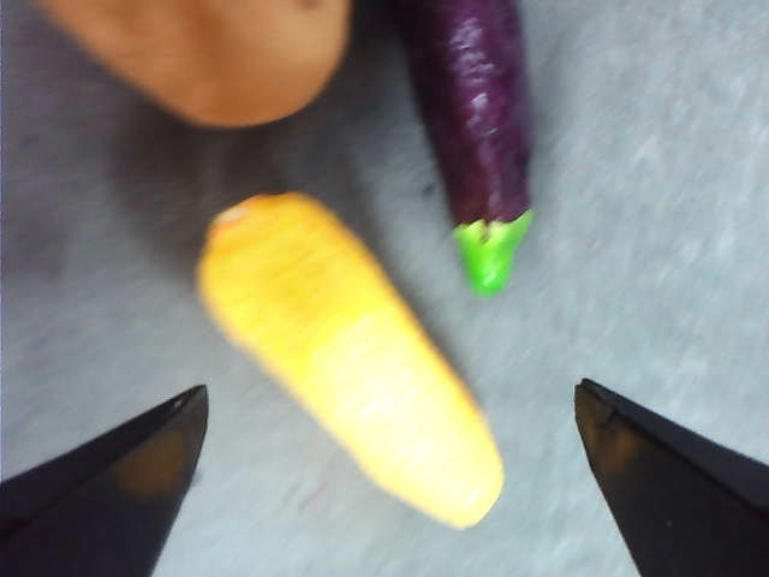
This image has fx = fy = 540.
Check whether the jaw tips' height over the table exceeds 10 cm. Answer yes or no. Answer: No.
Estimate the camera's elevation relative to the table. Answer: Roughly 18.1 cm.
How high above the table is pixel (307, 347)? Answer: Roughly 4.0 cm.
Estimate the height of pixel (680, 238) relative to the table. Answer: Roughly 0.0 cm.
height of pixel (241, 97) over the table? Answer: Roughly 4.0 cm.
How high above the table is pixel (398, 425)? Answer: Roughly 3.9 cm.
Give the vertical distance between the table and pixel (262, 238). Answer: Roughly 3.4 cm.
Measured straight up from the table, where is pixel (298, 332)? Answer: Roughly 3.9 cm.
